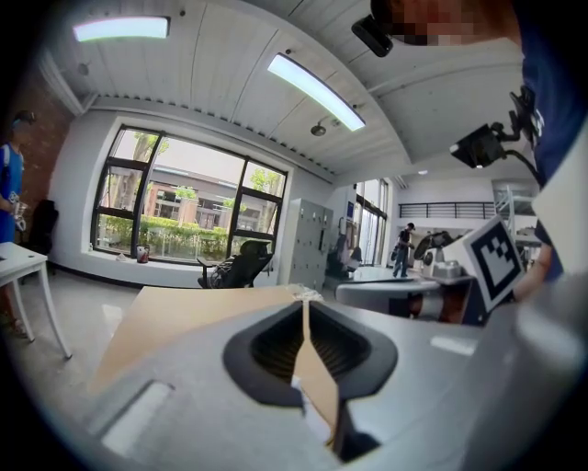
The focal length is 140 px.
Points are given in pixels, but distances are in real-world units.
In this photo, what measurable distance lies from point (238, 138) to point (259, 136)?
0.362 meters

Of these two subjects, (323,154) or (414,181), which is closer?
(323,154)

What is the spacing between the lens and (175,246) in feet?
5.741

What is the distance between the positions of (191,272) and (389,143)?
360.9 cm

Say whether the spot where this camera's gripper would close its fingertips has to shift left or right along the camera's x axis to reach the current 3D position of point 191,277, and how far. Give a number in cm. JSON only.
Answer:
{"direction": "left", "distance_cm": 159.5}

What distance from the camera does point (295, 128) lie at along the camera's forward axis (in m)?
1.834

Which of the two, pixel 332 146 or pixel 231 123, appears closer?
pixel 231 123

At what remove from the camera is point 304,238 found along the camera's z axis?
2.378 meters

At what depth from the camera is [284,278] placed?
7.615 feet

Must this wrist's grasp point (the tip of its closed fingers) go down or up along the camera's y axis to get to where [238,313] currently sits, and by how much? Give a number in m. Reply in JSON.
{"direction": "down", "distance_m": 0.304}

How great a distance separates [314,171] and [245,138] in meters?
1.546

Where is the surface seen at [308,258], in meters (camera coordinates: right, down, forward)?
(0.169, 0.488, 2.453)

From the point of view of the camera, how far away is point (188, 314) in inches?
16.24

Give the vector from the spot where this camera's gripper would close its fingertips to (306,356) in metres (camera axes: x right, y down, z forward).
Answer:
(0.014, 0.321, 0.219)

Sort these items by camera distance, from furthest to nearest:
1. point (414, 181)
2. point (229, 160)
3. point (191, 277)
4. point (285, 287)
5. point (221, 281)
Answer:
point (414, 181) → point (229, 160) → point (191, 277) → point (221, 281) → point (285, 287)

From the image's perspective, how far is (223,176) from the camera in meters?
2.142

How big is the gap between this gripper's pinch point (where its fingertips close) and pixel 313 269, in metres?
2.538

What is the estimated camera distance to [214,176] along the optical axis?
204.8 centimetres

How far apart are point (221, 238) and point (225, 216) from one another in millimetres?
393

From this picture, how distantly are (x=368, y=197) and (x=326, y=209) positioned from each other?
2.639m

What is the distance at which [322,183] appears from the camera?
3.143 m

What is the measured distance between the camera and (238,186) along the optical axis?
7.443ft

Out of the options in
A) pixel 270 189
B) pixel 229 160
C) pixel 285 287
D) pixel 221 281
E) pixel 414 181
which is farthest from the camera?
pixel 414 181

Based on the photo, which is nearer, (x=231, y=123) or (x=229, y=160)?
(x=231, y=123)

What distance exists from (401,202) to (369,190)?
1.342m

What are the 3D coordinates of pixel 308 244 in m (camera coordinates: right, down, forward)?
(0.167, 0.218, 2.436)

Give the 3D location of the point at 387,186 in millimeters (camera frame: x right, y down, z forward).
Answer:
(3285, -1704, 4469)
